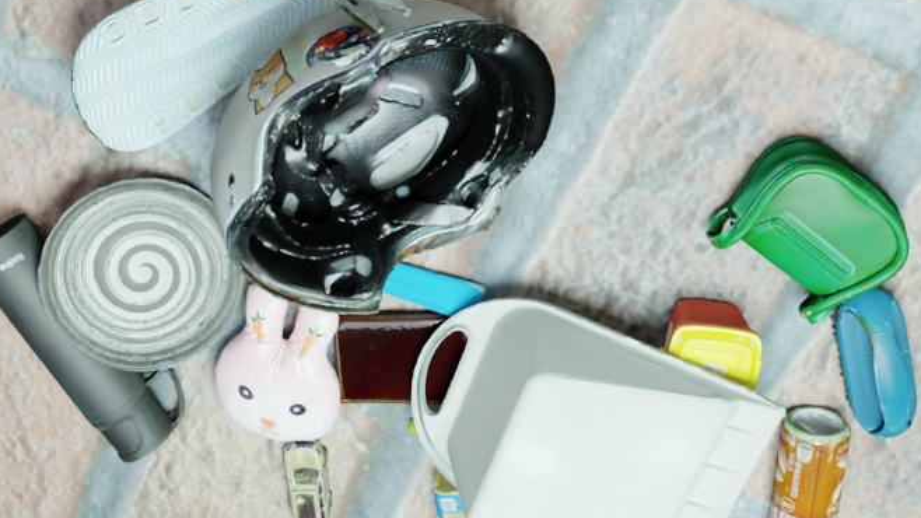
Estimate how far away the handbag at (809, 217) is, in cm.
102.8
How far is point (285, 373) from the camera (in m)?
1.126
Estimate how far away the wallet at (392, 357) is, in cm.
115.7
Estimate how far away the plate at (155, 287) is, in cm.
113.0
